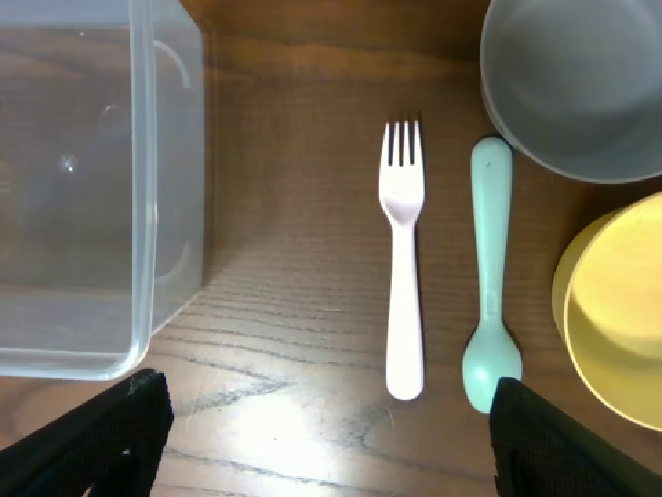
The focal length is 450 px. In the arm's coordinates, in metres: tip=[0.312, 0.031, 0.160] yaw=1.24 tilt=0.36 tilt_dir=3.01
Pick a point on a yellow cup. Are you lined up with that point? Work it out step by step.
Yellow cup: at (661, 285)
Where the gripper would land: (347, 282)
Error right in the image: about 0.177 m
Error up in the image: about 0.002 m
Image right, in the arm's axes = (cos(yaw), sin(yaw)) = (cos(1.24), sin(1.24)) = (0.325, 0.946)
Image up, in the arm's axes = (-sin(yaw), cos(yaw)) = (-0.946, 0.325)
Move = error right * image right + error up * image up = 0.177 * (0.325, 0.946) + 0.002 * (-0.946, 0.325) = (0.056, 0.168) m
Target = tip + move = (0.312, 0.031) + (0.056, 0.168) = (0.368, 0.199) m
Distance to move = sqrt(0.056^2 + 0.168^2) = 0.177 m
Lined up (within 0.02 m)? 0.177 >= 0.02, so no
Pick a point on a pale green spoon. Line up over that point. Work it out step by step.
Pale green spoon: at (491, 356)
Where the gripper would land: (347, 282)
Error right in the image: about 0.084 m
Error up in the image: about -0.042 m
Image right, in the arm's axes = (cos(yaw), sin(yaw)) = (cos(1.24), sin(1.24)) = (0.325, 0.946)
Image up, in the arm's axes = (-sin(yaw), cos(yaw)) = (-0.946, 0.325)
Move = error right * image right + error up * image up = 0.084 * (0.325, 0.946) + (-0.042) * (-0.946, 0.325) = (0.067, 0.066) m
Target = tip + move = (0.312, 0.031) + (0.067, 0.066) = (0.379, 0.097) m
Distance to move = sqrt(0.067^2 + 0.066^2) = 0.094 m
Lined up before moving (within 0.02 m)? 0.094 >= 0.02, so no
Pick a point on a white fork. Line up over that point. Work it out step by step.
White fork: at (403, 193)
Where the gripper would land: (347, 282)
Error right in the image: about 0.032 m
Error up in the image: about 0.052 m
Image right, in the arm's axes = (cos(yaw), sin(yaw)) = (cos(1.24), sin(1.24)) = (0.325, 0.946)
Image up, in the arm's axes = (-sin(yaw), cos(yaw)) = (-0.946, 0.325)
Move = error right * image right + error up * image up = 0.032 * (0.325, 0.946) + 0.052 * (-0.946, 0.325) = (-0.039, 0.047) m
Target = tip + move = (0.312, 0.031) + (-0.039, 0.047) = (0.273, 0.078) m
Distance to move = sqrt((-0.039)^2 + 0.047^2) = 0.061 m
Lined up before moving (within 0.02 m)? 0.061 >= 0.02, so no
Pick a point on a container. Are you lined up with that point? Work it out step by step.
Container: at (47, 142)
Where the gripper would land: (347, 282)
Error right in the image: about -0.184 m
Error up in the image: about 0.084 m
Image right, in the arm's axes = (cos(yaw), sin(yaw)) = (cos(1.24), sin(1.24)) = (0.325, 0.946)
Image up, in the arm's axes = (-sin(yaw), cos(yaw)) = (-0.946, 0.325)
Move = error right * image right + error up * image up = -0.184 * (0.325, 0.946) + 0.084 * (-0.946, 0.325) = (-0.139, -0.147) m
Target = tip + move = (0.312, 0.031) + (-0.139, -0.147) = (0.173, -0.116) m
Distance to move = sqrt((-0.139)^2 + (-0.147)^2) = 0.202 m
Lined up (within 0.02 m)? 0.202 >= 0.02, so no
